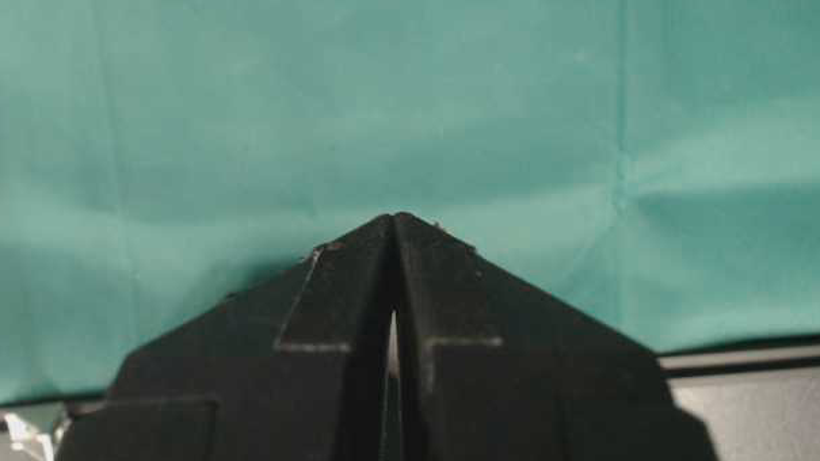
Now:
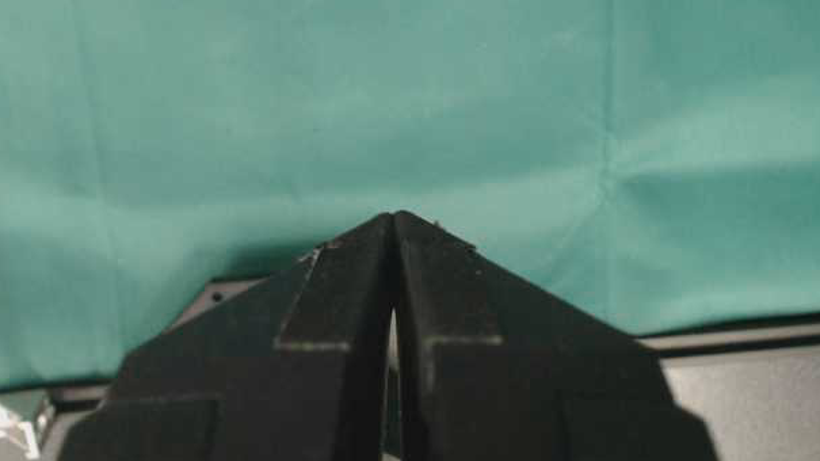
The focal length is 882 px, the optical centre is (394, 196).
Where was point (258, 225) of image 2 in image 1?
[274, 241]
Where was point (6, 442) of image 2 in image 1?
[23, 455]
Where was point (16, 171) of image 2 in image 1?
[38, 186]
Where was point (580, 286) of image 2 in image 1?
[593, 305]
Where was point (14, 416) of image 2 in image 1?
[32, 429]
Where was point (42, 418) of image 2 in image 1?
[59, 431]
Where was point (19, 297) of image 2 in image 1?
[39, 310]
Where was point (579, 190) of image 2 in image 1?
[592, 209]
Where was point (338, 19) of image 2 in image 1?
[354, 39]
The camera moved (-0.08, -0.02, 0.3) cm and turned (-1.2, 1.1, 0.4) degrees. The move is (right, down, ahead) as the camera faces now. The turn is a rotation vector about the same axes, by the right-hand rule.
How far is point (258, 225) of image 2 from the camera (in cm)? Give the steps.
In image 1: (274, 241)
Lens distortion: small
Without the rotation = (274, 241) rotated by (1.2, -1.1, -0.4) degrees = (257, 223)
Disparity in y = 223 - 225 = -2 px, too small to triangulate
Estimated depth ≈ 27.3 cm
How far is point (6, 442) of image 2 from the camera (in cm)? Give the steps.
In image 1: (23, 455)
Lens distortion: small
Without the rotation = (23, 455) rotated by (1.2, -1.1, -0.4) degrees = (7, 440)
Disparity in y = 440 - 442 = -2 px, too small to triangulate
Estimated depth ≈ 29.0 cm
